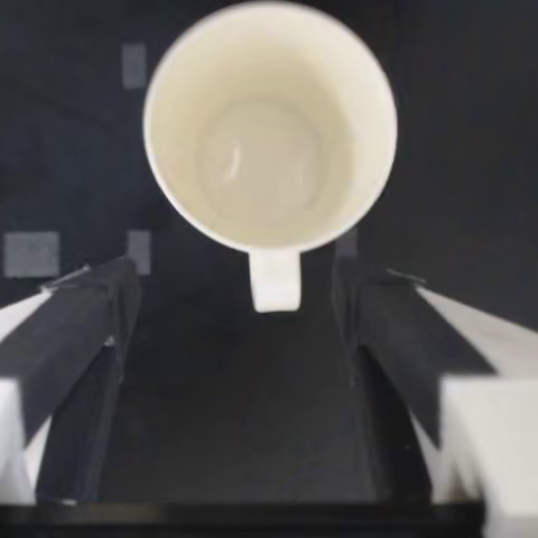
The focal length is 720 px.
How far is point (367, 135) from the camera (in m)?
0.258
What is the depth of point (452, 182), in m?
0.310
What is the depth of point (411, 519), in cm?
6.1
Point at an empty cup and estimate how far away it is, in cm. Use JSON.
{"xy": [271, 124], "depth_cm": 30.7}
